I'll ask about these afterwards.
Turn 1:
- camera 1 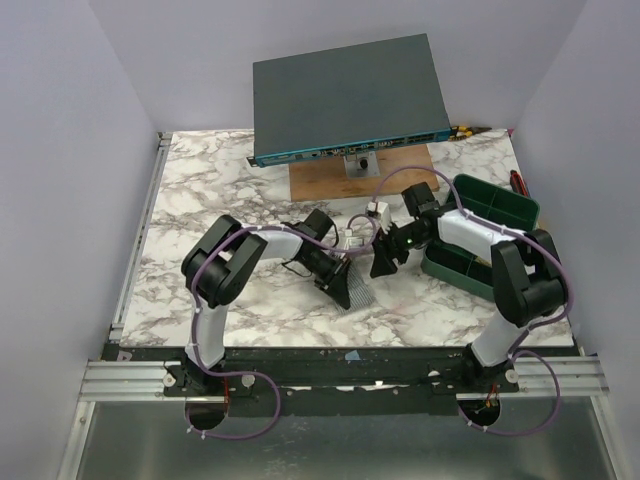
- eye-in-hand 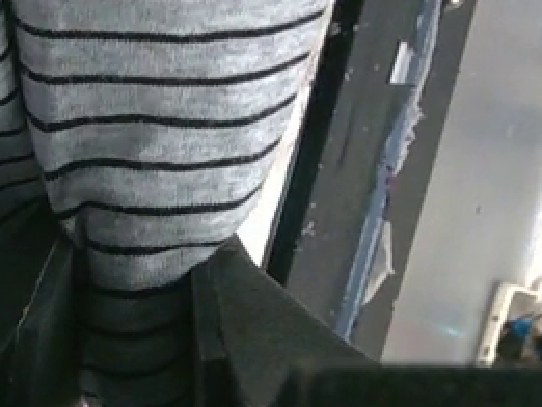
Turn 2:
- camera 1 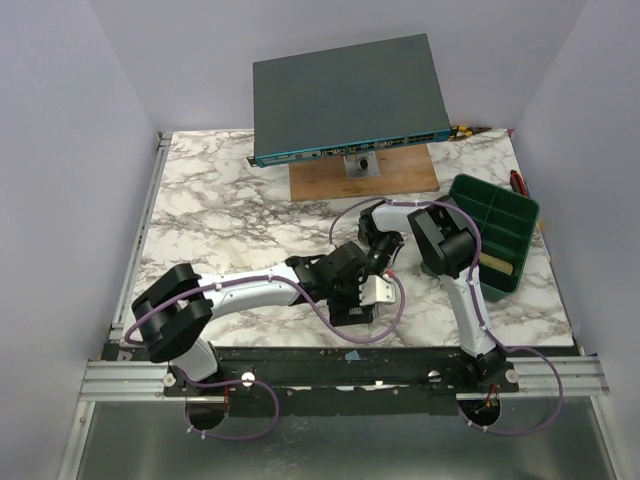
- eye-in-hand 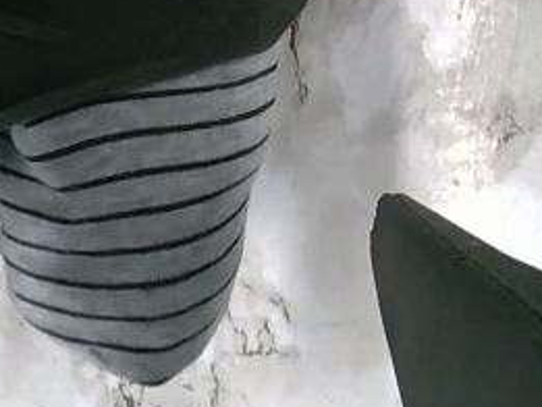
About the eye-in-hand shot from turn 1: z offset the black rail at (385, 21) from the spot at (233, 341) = 0.21m
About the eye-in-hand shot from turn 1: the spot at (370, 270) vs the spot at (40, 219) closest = The spot at (40, 219)
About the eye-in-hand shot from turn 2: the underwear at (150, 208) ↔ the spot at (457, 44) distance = 0.07m
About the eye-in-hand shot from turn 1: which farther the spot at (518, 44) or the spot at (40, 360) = The spot at (518, 44)
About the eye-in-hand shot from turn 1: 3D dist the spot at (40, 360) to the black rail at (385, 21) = 0.22m
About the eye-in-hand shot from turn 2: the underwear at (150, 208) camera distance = 0.13m
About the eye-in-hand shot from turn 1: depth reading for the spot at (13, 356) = 0.08m
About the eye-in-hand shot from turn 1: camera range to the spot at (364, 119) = 0.29m
